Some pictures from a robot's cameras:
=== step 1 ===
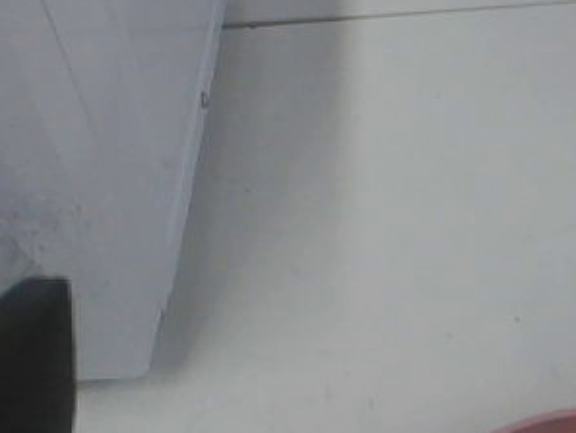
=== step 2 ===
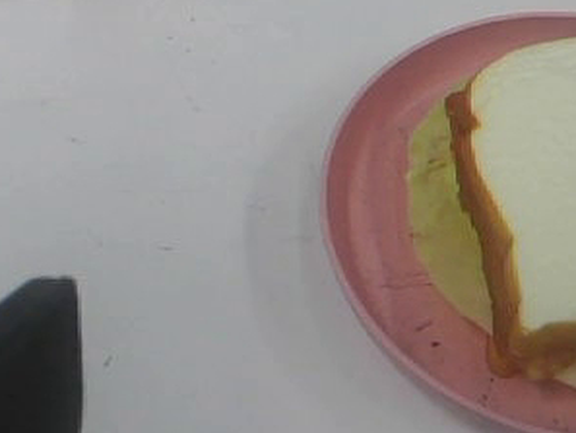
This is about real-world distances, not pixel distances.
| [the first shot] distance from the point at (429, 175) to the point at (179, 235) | 5 inches. |
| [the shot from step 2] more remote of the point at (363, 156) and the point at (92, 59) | The point at (92, 59). |
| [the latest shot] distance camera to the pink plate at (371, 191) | 17 inches. |
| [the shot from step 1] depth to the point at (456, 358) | 17 inches. |
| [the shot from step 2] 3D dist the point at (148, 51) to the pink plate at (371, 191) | 6 inches. |
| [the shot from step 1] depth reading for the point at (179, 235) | 18 inches. |
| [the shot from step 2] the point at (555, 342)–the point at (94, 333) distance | 7 inches. |
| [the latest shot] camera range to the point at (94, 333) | 16 inches. |
